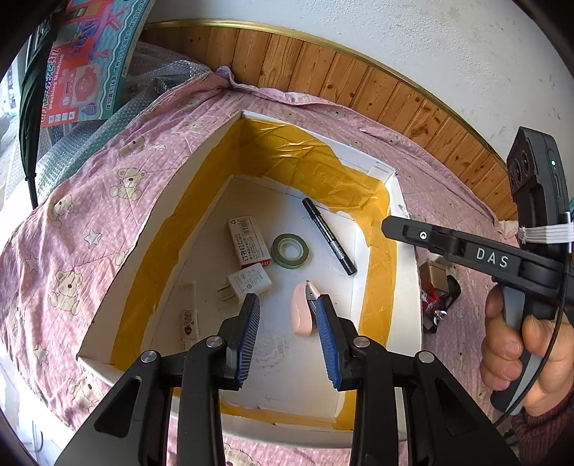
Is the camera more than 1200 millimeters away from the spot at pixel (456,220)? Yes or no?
No.
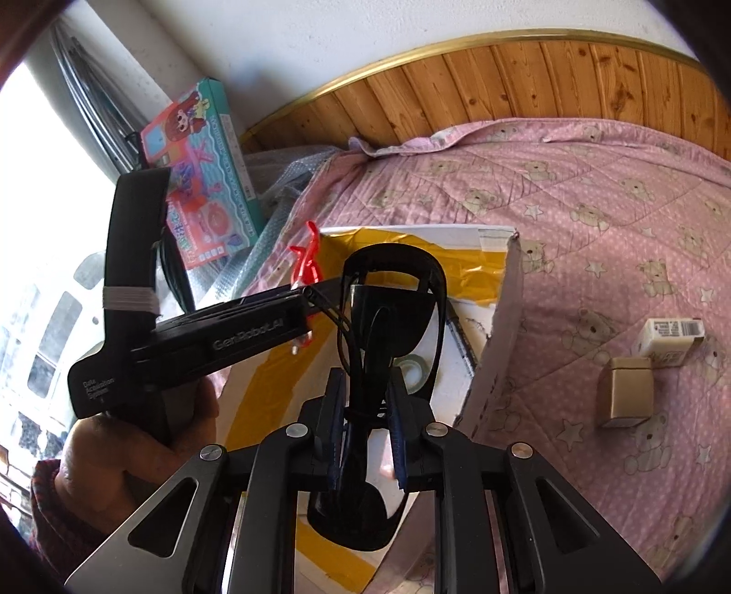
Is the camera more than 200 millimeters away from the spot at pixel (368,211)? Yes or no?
Yes.
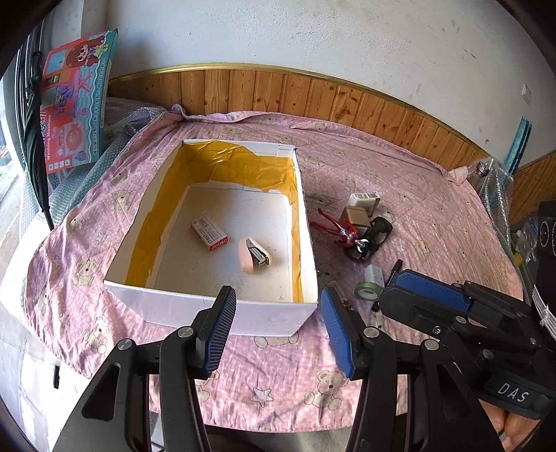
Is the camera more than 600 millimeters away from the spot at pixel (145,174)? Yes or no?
No.
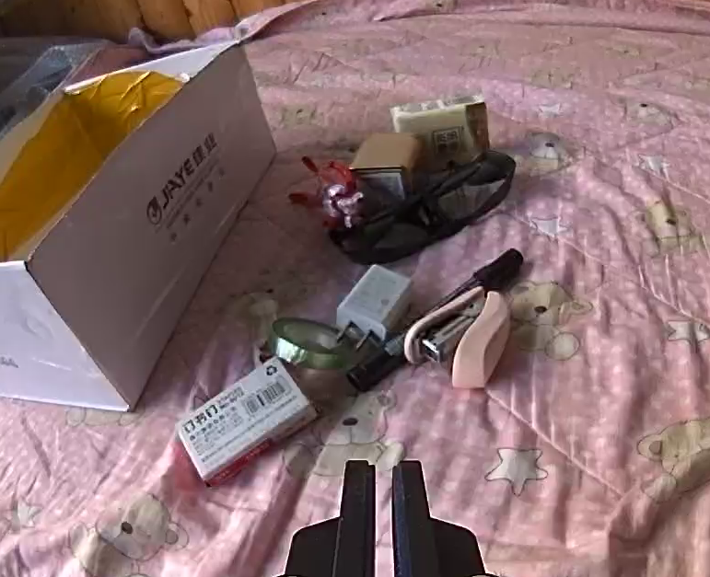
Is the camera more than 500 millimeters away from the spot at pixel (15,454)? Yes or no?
No.
